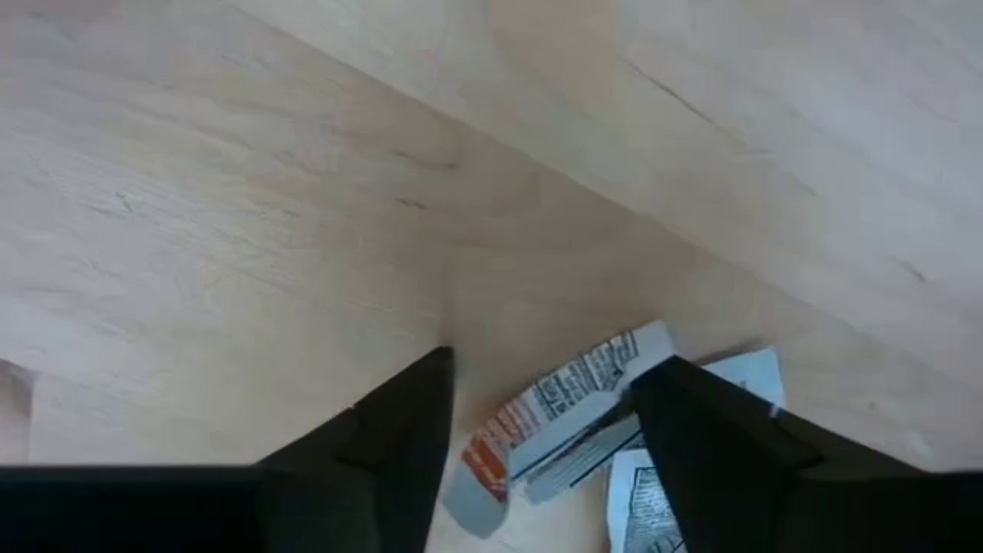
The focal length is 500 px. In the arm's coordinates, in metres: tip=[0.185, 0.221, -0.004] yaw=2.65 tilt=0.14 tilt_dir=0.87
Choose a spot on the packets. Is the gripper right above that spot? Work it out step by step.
Packets: at (576, 406)
Going straight down, the gripper lands at: (542, 363)
Gap right in the picture ≈ 0.006 m
Gap up in the picture ≈ 0.000 m
Picture right, in the arm's axes = (cos(yaw), sin(yaw)) = (cos(2.65), sin(2.65)) = (-0.882, 0.472)
Picture up, in the arm's axes = (-sin(yaw), cos(yaw)) = (-0.472, -0.882)
Move = gap right × picture right + gap up × picture up = 0.006 × (-0.882, 0.472) + 0.000 × (-0.472, -0.882) = (-0.005, 0.003) m
Goal = tip + move = (0.185, 0.221) + (-0.005, 0.003) = (0.180, 0.224) m
Length of the move = √((-0.005)² + 0.003²) = 0.006 m
Lined up (within 0.02 m)? 0.006 < 0.02, so yes
